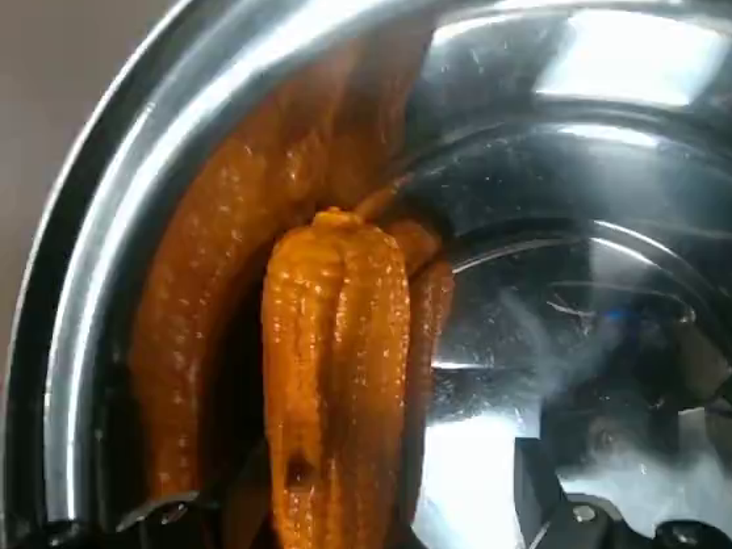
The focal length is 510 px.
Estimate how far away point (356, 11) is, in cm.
10.6
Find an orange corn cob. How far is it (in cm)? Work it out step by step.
Location: (337, 289)
Edge pixels: (266, 397), (402, 397)
Size in pixels = 402 - 266 = 136 px
Real size ≈ 3.6 cm
Depth = focal length * real size / size in pixels = 510 * 3.6 / 136 = 13.5 cm
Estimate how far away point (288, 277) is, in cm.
12.2
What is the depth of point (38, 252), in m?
0.124
